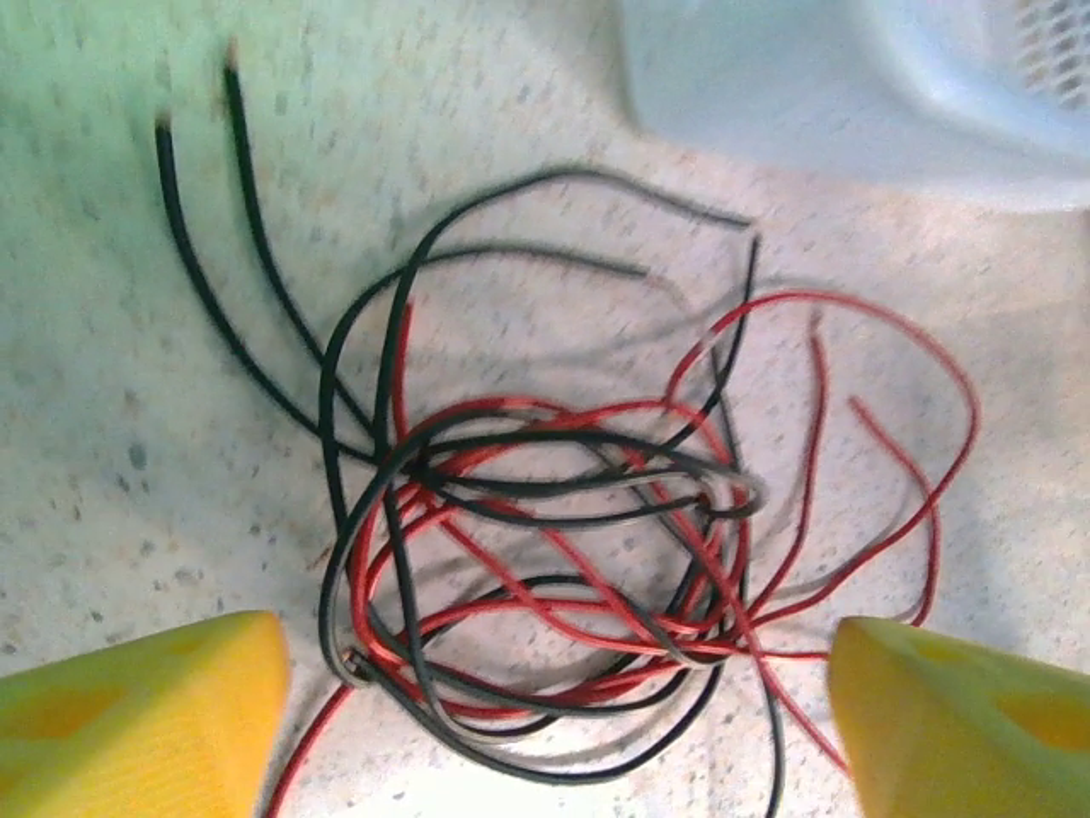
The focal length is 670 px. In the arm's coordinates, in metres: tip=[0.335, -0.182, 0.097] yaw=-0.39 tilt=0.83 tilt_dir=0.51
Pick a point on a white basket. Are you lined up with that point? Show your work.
White basket: at (951, 97)
Going straight down, the gripper lands at: (401, 600)
Offset right in the picture: about 0.081 m
Offset up in the picture: about 0.101 m
Picture right, in the arm's axes = (cos(yaw), sin(yaw)) = (cos(-0.39), sin(-0.39)) = (0.925, -0.380)
Picture up, in the arm's axes = (-sin(yaw), cos(yaw)) = (0.380, 0.925)
Move = offset right * picture right + offset up * picture up = 0.081 * (0.925, -0.380) + 0.101 * (0.380, 0.925) = (0.113, 0.063) m
Goal = tip + move = (0.335, -0.182) + (0.113, 0.063) = (0.448, -0.119) m
Distance to move = sqrt(0.113^2 + 0.063^2) = 0.129 m
Lined up (within 0.02 m)? 0.129 >= 0.02, so no
